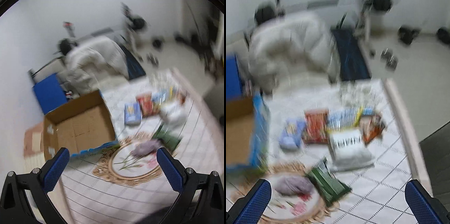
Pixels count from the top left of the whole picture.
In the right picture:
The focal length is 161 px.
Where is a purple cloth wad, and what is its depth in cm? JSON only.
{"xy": [293, 185], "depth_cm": 45.6}
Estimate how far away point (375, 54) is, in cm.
174.2
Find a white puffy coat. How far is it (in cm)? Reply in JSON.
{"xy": [287, 44], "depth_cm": 83.7}
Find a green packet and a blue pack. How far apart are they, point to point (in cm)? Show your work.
Green packet: at (329, 184), depth ≈ 46.2 cm
Blue pack: at (292, 135), depth ≈ 53.4 cm
Difference in the image plane ≈ 19.4 cm
Depth difference = 53.4 − 46.2 = 7.2 cm
Total distance = √(difference in the image plane² + depth difference²) = √(19.4² + 7.2²) = 20.7 cm
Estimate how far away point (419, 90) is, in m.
1.483
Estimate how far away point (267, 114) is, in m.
0.581
